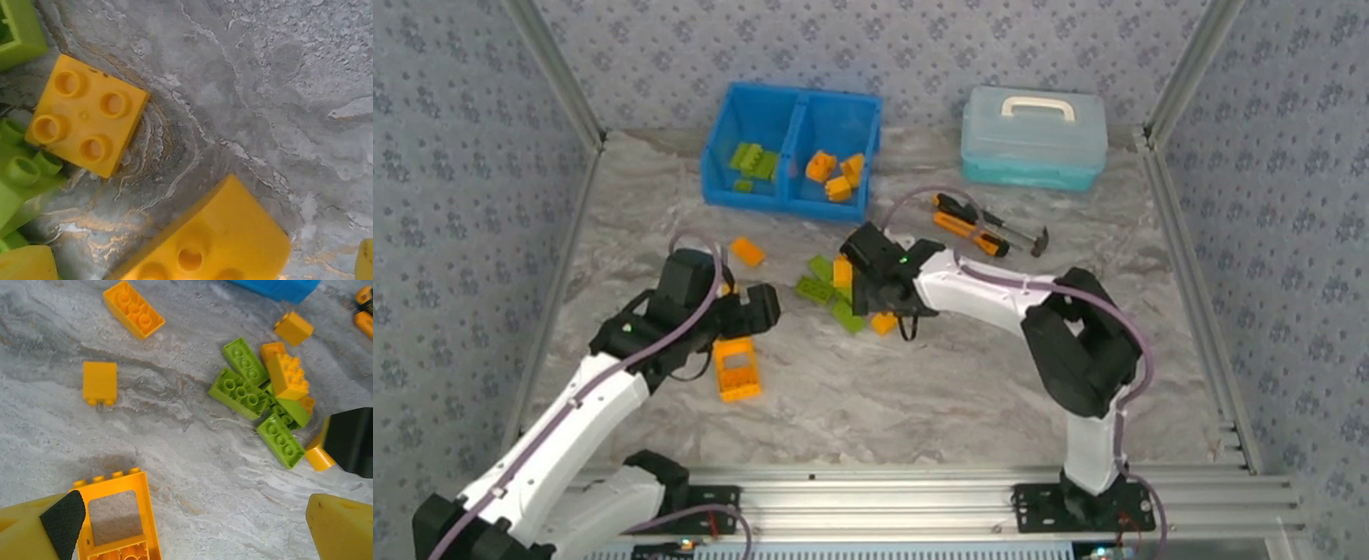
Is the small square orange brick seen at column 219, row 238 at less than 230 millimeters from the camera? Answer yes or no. Yes.
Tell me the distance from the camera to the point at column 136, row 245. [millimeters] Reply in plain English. The estimated depth of the point at column 136, row 245 from the camera is 133 millimeters.
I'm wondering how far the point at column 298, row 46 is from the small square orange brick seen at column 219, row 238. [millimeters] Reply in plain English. The direct distance between the small square orange brick seen at column 219, row 238 and the point at column 298, row 46 works out to 69 millimeters.
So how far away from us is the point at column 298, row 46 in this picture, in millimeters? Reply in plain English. From the lens, the point at column 298, row 46 is about 122 millimeters away.
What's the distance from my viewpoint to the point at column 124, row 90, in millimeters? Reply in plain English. The depth of the point at column 124, row 90 is 118 millimeters.
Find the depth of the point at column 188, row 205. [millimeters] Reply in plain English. From where the picture was taken, the point at column 188, row 205 is about 130 millimeters away.
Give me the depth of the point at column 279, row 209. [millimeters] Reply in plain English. In camera coordinates, the point at column 279, row 209 has a depth of 128 millimeters.
